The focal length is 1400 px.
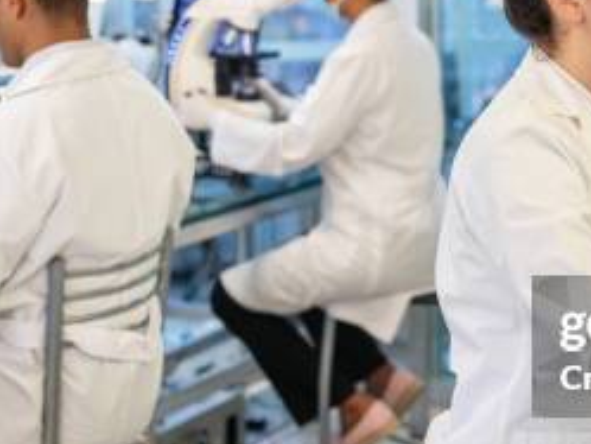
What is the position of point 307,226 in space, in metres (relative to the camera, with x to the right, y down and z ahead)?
(0.03, 0.01, 4.04)

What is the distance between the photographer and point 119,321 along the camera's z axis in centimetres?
224

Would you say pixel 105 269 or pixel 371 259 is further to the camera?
pixel 371 259

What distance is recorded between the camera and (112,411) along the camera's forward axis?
2271mm

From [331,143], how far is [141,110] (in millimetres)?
828

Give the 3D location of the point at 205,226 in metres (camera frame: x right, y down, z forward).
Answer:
(-0.19, 0.01, 3.02)

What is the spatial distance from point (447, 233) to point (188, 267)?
3618 mm

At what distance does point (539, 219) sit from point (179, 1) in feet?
7.47

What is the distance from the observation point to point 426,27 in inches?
159

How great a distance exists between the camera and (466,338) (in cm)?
145

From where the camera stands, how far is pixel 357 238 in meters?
3.05

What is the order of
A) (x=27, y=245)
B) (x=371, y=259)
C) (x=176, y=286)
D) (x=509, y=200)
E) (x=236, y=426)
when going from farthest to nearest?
(x=176, y=286) > (x=236, y=426) > (x=371, y=259) > (x=27, y=245) > (x=509, y=200)

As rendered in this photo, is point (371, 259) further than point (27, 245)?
Yes

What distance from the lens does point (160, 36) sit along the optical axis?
13.7 ft

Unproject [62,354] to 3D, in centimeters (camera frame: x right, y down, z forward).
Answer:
(-35, 20, 219)

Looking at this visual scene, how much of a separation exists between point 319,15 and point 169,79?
4.58 ft

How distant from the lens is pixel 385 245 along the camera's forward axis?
304 centimetres

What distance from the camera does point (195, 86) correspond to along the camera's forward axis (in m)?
3.26

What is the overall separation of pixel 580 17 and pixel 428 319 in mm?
2623

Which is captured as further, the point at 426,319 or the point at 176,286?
the point at 176,286

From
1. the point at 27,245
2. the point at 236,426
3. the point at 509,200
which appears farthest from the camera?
the point at 236,426

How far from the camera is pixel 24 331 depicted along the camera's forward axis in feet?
7.08

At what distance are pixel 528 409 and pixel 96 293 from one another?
99 cm
